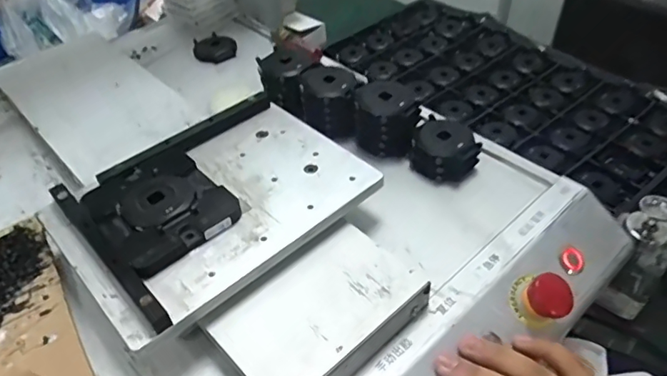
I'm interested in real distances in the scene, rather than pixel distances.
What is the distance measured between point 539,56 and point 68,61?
0.654m

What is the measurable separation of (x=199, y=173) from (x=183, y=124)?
0.324ft

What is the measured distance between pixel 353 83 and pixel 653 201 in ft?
0.905

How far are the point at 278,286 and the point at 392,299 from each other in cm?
7.2

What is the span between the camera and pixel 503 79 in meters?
0.761

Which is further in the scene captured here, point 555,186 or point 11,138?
point 11,138

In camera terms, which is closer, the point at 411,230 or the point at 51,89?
the point at 411,230

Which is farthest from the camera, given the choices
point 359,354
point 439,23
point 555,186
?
point 439,23

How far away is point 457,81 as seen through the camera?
0.754m

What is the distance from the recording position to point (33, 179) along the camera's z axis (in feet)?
1.462

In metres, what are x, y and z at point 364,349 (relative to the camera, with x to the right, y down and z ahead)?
(0.018, 0.096, 0.305)

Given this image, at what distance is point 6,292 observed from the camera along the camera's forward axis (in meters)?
0.351

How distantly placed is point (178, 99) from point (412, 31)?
488 mm

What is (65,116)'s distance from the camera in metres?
0.473

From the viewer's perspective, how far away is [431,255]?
1.200 ft

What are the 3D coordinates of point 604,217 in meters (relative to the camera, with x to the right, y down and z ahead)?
(0.208, 0.023, 0.394)

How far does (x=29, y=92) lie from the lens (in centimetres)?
51.0

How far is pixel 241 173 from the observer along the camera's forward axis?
380 mm

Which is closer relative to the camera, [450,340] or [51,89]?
[450,340]

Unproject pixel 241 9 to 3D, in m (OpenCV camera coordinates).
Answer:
(-0.113, -0.220, 0.634)

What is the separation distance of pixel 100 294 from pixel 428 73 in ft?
1.942

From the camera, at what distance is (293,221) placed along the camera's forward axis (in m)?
0.343

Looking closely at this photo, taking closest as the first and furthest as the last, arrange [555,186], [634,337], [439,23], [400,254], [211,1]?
[400,254] → [555,186] → [634,337] → [211,1] → [439,23]
